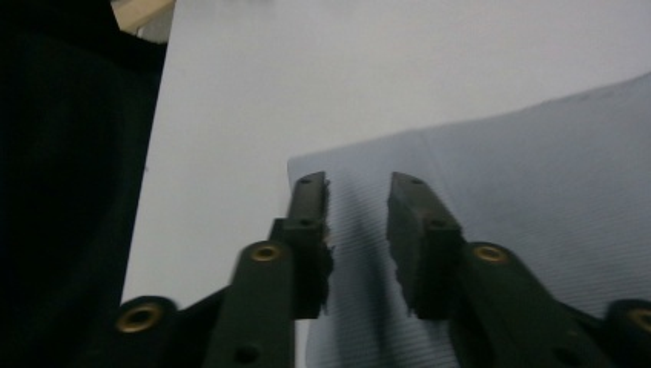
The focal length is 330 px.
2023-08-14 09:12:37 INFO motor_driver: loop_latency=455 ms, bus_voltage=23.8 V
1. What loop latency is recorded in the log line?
The recorded loop latency is 455 ms.
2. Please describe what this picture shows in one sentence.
The picture shows a dark two-fingered gripper above a greyish-blue, finely ribbed sheet of material lying on a white surface, with a very dark area on the left.
3. is the camera less than 6 cm away from the cloth at (x=536, y=177)
no
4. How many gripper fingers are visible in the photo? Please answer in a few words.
Two gripper fingers.
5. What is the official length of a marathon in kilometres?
The official length of a marathon is 42.195 kilometres.
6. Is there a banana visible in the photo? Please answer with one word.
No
